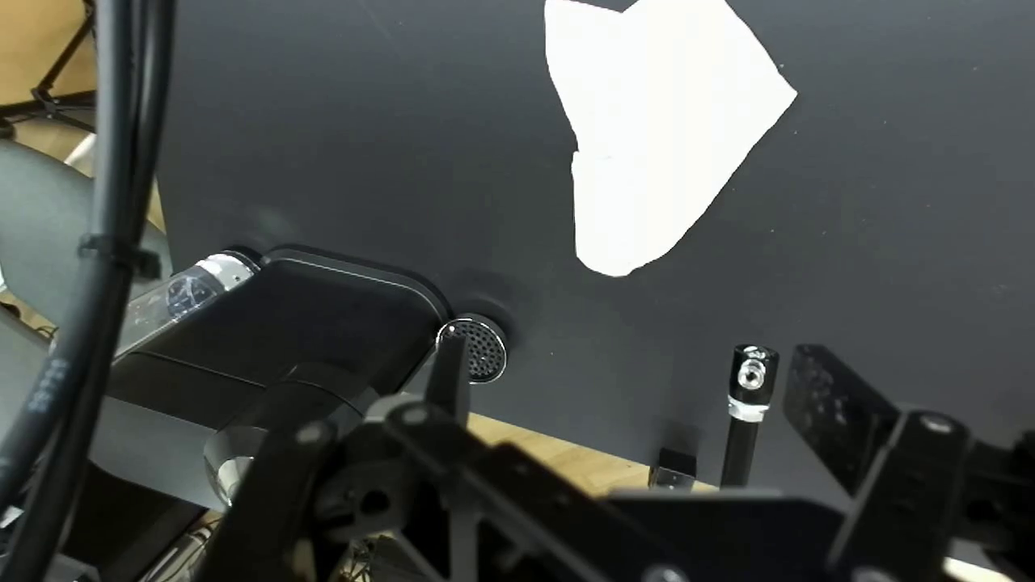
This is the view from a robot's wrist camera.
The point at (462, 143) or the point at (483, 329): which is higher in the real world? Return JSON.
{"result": "point at (483, 329)"}
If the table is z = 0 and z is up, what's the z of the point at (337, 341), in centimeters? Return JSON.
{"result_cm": 13.7}
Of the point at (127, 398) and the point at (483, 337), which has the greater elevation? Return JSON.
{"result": "point at (127, 398)"}
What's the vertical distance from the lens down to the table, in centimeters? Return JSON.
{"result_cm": 58.7}
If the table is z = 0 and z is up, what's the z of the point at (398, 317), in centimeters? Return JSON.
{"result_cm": 5.8}
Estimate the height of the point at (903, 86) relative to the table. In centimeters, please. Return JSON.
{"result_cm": 0.0}
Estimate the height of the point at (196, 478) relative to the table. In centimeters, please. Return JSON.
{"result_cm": 29.1}
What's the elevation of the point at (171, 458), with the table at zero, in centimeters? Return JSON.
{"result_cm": 29.0}
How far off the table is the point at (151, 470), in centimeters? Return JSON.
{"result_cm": 28.9}
